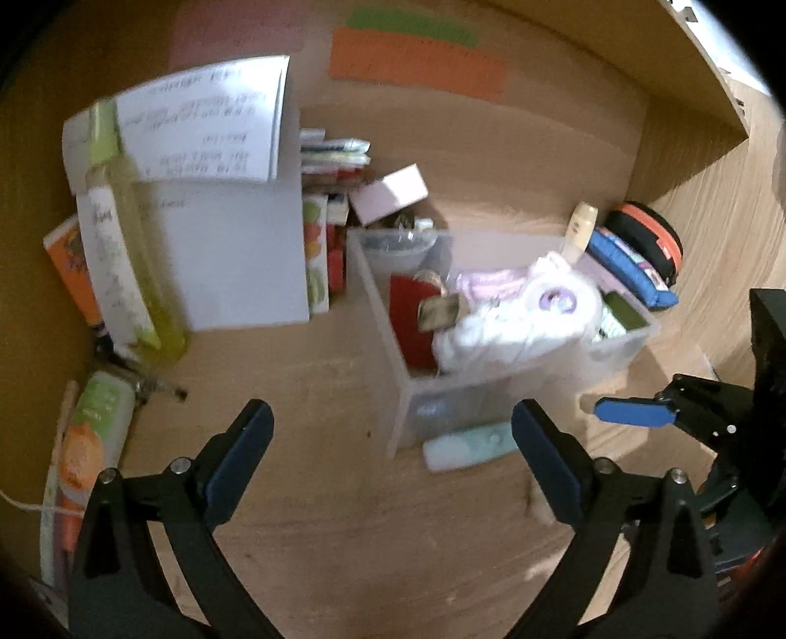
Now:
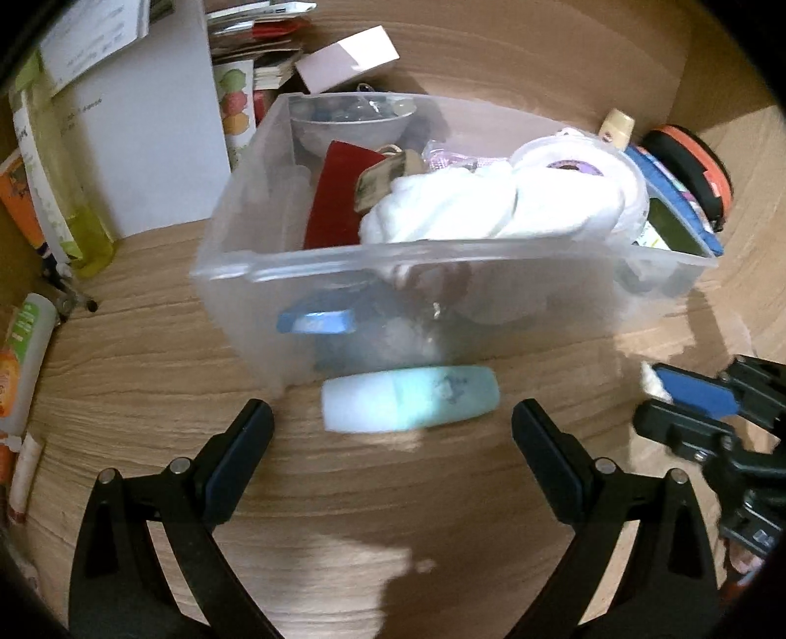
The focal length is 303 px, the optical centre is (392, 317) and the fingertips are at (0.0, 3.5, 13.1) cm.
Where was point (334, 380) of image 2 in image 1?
[430, 442]
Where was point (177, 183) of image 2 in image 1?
[254, 293]
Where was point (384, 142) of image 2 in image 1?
[420, 266]
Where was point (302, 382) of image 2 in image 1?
[406, 446]
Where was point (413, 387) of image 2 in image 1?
[475, 439]
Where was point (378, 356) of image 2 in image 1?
[453, 423]
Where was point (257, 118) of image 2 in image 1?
[328, 246]
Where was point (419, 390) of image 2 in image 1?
[481, 440]
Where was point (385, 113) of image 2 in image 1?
[418, 242]
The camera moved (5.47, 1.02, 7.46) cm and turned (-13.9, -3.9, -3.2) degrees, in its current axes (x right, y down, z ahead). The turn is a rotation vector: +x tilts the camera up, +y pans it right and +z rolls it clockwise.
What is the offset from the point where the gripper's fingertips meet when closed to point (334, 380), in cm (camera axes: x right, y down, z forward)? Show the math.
In image 1: (430, 442)
Lens distortion: small
Corrected for the turn = (430, 442) rotated by (13.9, 3.9, 3.2) degrees = (443, 365)
Shift in x = 443 − 334 = 109 px
Pixels from centre = 443 − 392 = 51 px
Depth = (focal length × move right − pixels from centre × move ahead) ÷ shift = (303 × 5.47 − 51 × 7.46) ÷ 109 = (1657.41 − 380.46) ÷ 109 = 1276.95 ÷ 109 = 11.7 cm
Right of the camera = (x − centre x) × depth ÷ focal length = (334 − 392) × 11.7 ÷ 303 = -2.2 cm
Down from the camera = (y − centre y) × depth ÷ focal length = (380 − 317) × 11.7 ÷ 303 = 2.4 cm
From the fingertips = (right, down, depth) − fingertips = (-2.2, 2.4, 11.7) − (0.0, 3.5, 13.1) = (-2.2, -1.1, -1.4) cm
Would closing now pinch that exact spot? maybe
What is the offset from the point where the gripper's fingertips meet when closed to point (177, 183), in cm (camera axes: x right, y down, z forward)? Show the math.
In image 1: (254, 293)
Lens distortion: too large to triangulate
Depth ≈ 15.6 cm
Right of the camera ≈ -15.0 cm
Down from the camera ≈ -9.3 cm
From the fingertips = (right, down, depth) − fingertips = (-15.0, -9.3, 15.6) − (0.0, 3.5, 13.1) = (-15.0, -12.8, 2.5) cm
Would closing now pinch that exact spot? no
